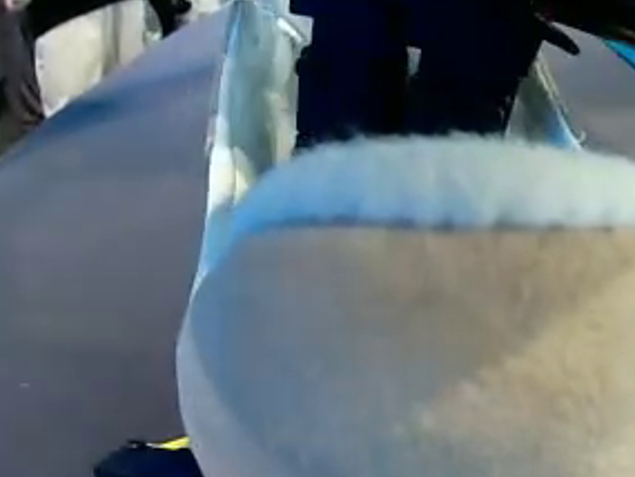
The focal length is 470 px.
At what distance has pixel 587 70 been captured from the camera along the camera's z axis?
0.401 m

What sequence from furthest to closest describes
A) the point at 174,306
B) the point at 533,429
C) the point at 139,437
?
the point at 174,306, the point at 139,437, the point at 533,429

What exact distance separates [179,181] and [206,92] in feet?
0.544

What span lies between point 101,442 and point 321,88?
0.141 metres

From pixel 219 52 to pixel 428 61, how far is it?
52.1cm

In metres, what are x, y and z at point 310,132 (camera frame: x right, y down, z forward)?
(-0.002, -0.024, 0.105)

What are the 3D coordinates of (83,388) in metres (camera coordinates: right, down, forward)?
(-0.098, 0.058, 0.167)

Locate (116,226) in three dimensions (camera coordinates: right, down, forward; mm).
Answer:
(-118, -7, 255)

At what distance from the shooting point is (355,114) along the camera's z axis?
9.7 centimetres

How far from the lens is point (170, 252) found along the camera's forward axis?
0.749 feet

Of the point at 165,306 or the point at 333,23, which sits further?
the point at 165,306

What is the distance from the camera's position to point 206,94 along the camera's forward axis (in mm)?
414

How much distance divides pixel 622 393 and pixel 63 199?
13.10 inches

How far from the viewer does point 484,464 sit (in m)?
0.044

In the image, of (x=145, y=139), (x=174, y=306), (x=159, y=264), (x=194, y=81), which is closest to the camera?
(x=174, y=306)

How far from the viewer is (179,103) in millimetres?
404

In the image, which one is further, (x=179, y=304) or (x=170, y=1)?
(x=170, y=1)

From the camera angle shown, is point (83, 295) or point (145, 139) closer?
point (83, 295)

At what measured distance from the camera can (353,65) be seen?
90 millimetres

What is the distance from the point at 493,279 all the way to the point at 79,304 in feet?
0.698

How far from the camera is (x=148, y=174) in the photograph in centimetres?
30.0

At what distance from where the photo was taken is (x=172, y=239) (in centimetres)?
23.8

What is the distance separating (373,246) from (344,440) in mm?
21
